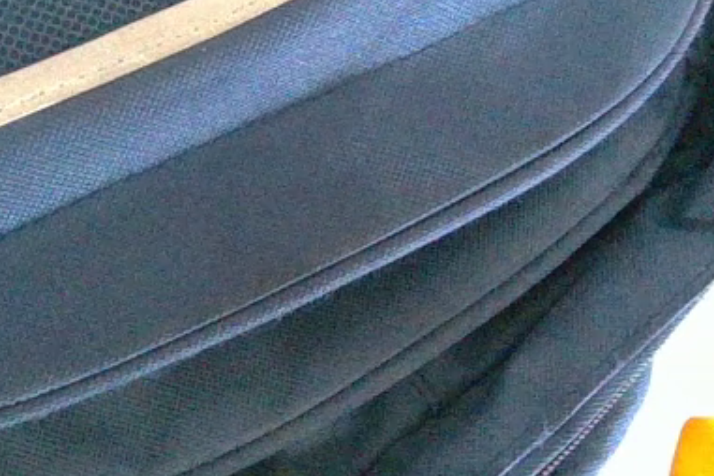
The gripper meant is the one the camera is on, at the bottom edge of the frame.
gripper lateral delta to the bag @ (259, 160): Left 0.7 centimetres.
